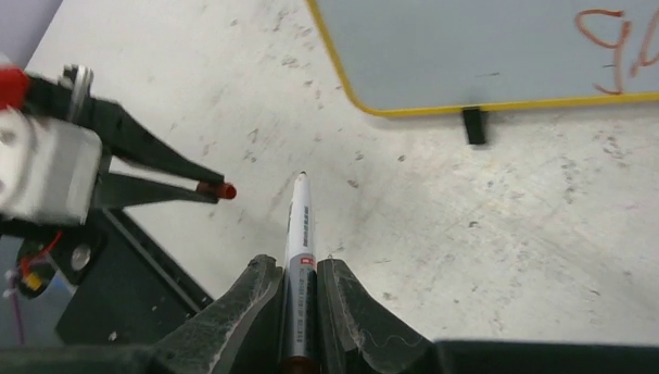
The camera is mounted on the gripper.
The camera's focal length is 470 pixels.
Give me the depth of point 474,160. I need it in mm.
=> In this image, the depth of point 474,160 is roughly 351 millimeters.
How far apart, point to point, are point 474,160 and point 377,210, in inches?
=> The distance of point 474,160 from point 377,210 is about 3.2 inches.
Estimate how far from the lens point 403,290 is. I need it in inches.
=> Point 403,290 is at a depth of 13.8 inches.
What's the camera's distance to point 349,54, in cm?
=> Point 349,54 appears at a camera distance of 34.0 centimeters.
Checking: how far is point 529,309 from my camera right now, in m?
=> Measured from the camera, point 529,309 is 0.308 meters away.
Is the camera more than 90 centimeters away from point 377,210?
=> No.
